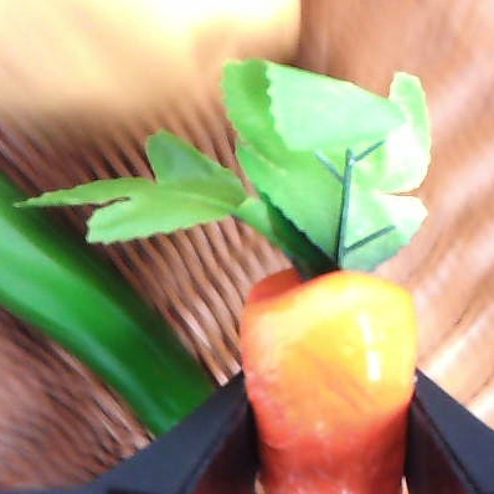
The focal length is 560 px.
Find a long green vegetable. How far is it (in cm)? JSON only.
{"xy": [6, 250], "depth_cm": 15.4}
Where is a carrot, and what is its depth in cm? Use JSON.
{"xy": [327, 340], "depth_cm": 9.5}
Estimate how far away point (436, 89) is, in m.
0.16
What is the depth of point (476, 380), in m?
0.20
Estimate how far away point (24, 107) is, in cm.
15.1
